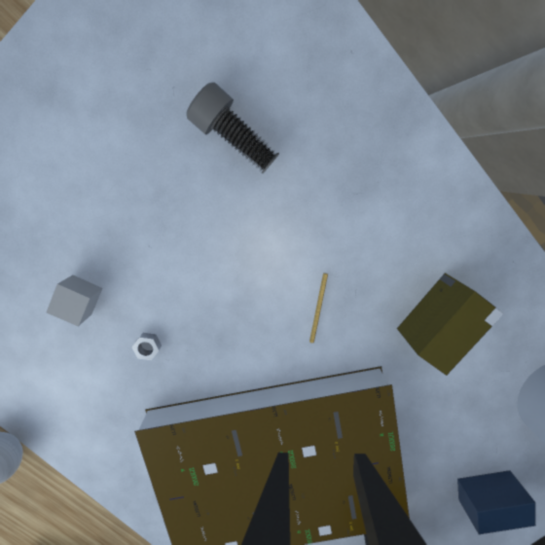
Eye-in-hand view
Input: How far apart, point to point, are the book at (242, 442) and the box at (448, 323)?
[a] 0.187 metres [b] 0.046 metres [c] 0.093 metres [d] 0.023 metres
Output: a
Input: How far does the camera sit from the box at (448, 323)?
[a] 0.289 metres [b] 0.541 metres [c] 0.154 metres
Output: a
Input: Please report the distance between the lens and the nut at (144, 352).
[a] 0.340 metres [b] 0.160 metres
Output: a
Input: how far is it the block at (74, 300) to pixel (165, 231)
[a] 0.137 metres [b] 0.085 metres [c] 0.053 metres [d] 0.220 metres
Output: b
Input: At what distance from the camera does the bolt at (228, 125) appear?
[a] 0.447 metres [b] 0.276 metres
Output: b
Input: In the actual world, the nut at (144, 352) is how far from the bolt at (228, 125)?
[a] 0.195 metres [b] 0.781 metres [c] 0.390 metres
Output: a
